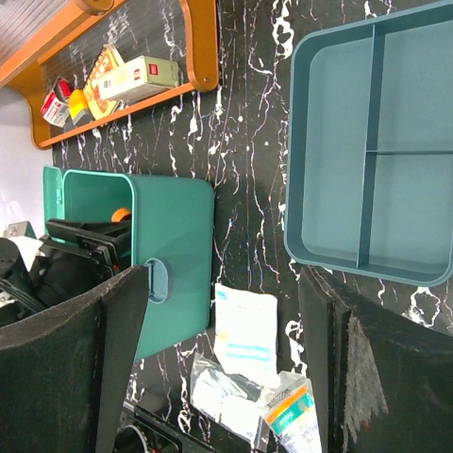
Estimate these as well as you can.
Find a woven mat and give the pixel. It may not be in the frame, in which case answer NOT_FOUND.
NOT_FOUND
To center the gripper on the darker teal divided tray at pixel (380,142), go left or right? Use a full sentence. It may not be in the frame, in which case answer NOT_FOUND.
Measured against the claw, the darker teal divided tray at pixel (380,142) lies right.
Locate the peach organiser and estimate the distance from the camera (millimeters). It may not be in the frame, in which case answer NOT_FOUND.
NOT_FOUND
